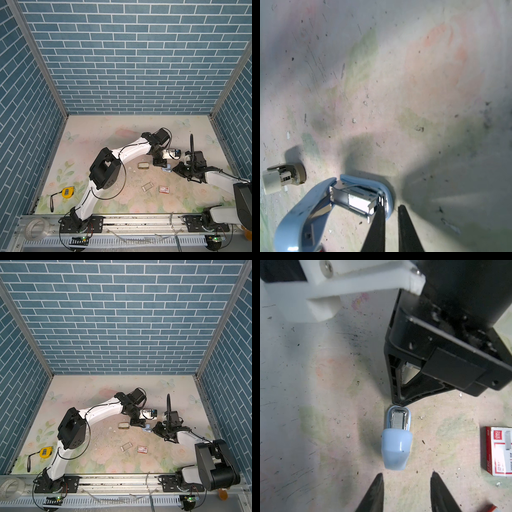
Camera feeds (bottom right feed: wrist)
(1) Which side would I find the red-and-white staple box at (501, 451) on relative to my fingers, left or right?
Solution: Right
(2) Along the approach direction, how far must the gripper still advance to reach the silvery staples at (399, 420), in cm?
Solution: 6.9 cm
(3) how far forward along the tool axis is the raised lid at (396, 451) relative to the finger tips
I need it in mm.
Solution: 29 mm
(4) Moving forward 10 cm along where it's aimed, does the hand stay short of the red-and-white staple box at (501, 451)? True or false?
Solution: False
